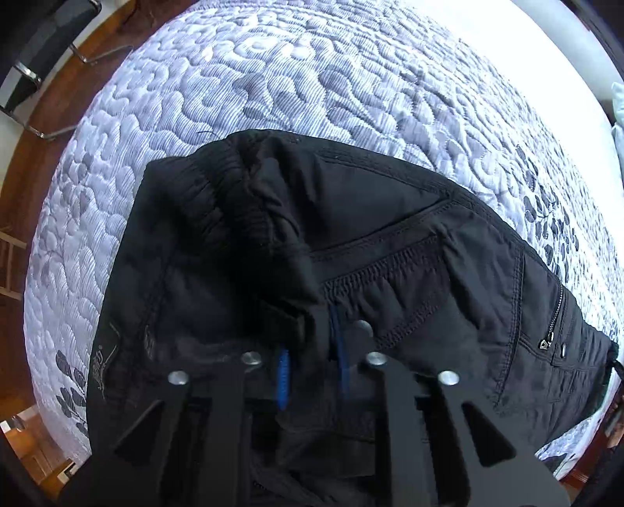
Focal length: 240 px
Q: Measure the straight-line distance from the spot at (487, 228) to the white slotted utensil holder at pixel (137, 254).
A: Can't see any white slotted utensil holder
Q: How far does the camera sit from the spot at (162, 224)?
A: 5.9 inches
